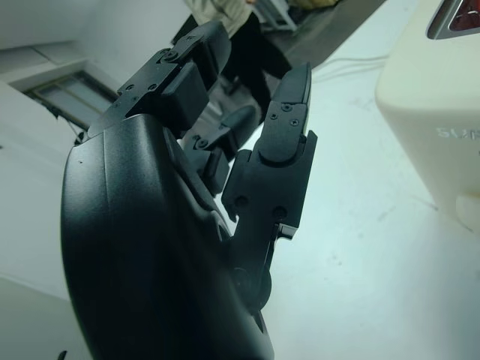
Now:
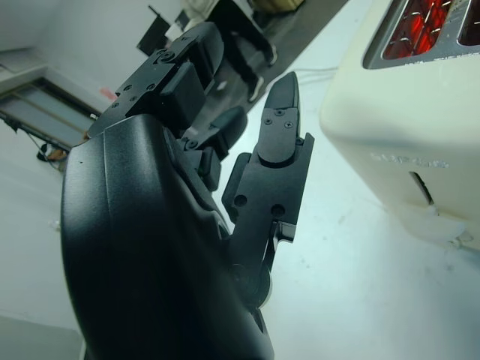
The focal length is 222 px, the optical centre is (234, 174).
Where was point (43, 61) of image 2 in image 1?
[84, 55]
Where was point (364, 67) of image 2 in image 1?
[430, 37]
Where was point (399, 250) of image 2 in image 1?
[447, 251]
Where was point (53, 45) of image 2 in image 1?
[93, 39]
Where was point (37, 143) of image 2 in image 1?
[76, 131]
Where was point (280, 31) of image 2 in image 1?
[315, 27]
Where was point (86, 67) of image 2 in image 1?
[123, 62]
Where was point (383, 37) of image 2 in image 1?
[449, 10]
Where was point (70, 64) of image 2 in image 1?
[108, 58]
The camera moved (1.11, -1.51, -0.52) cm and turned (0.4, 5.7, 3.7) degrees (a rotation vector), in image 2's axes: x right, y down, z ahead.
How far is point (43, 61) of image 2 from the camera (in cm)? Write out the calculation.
Match in image 1: (84, 55)
Lens distortion: small
With the camera's turn undone = (84, 55) rotated by (-0.4, -5.7, -3.7) degrees = (42, 59)
Parallax in y = 59 - 61 = -2 px, too small to triangulate
Depth: about 282.6 cm
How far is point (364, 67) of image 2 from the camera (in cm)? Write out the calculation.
Match in image 1: (430, 37)
Lens distortion: too large to triangulate
Depth: about 13.5 cm
